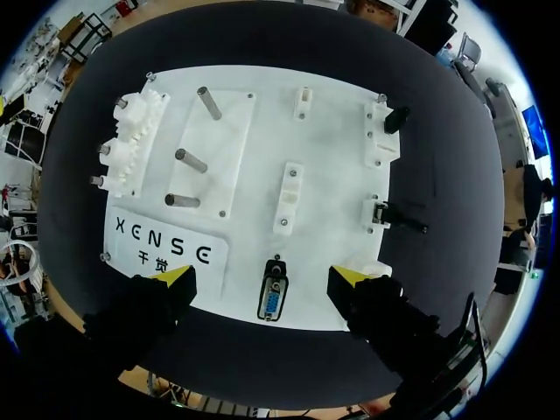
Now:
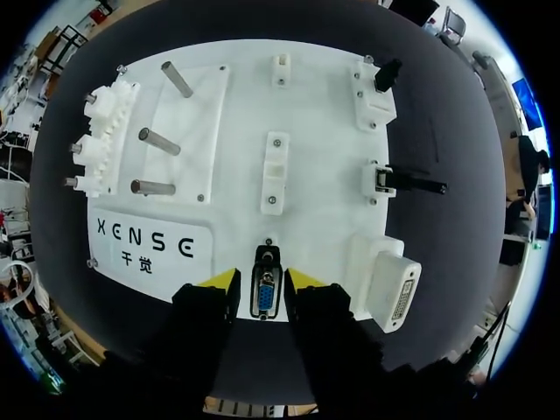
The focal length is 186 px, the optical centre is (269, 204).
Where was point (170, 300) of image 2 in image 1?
hidden
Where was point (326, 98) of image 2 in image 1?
[340, 135]
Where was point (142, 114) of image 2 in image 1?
[170, 127]
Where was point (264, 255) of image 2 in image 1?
[274, 268]
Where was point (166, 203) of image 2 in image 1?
[189, 214]
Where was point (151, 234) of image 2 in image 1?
[171, 239]
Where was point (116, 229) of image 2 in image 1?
[136, 230]
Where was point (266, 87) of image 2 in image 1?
[287, 118]
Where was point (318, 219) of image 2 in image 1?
[320, 241]
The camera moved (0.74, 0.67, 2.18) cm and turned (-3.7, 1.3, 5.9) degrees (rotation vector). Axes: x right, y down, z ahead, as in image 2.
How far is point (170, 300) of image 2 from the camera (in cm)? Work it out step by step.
In image 1: hidden, so can't triangulate
Depth by eye ≈ 13.1 cm
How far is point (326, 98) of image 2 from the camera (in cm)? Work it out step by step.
In image 1: (340, 135)
Lens distortion: too large to triangulate
Depth by eye ≈ 12.7 cm
